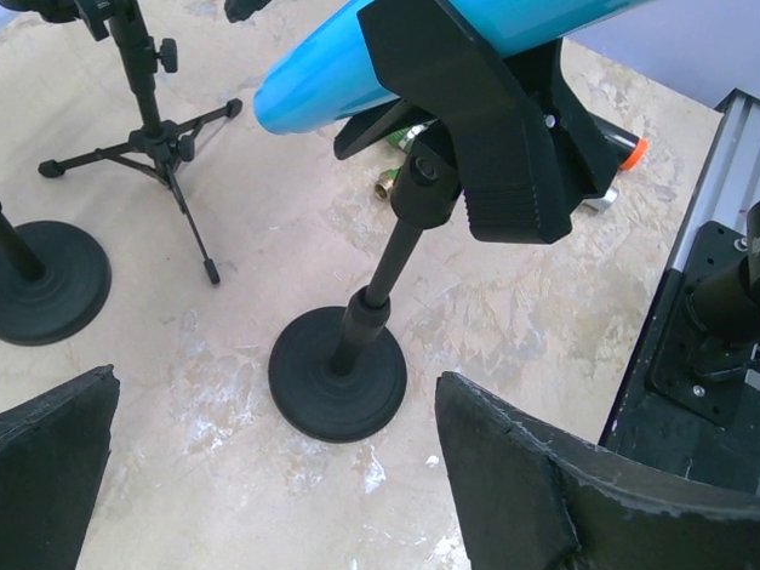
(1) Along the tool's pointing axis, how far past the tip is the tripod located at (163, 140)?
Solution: Approx. 298 mm.
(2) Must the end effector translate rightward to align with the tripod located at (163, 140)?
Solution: no
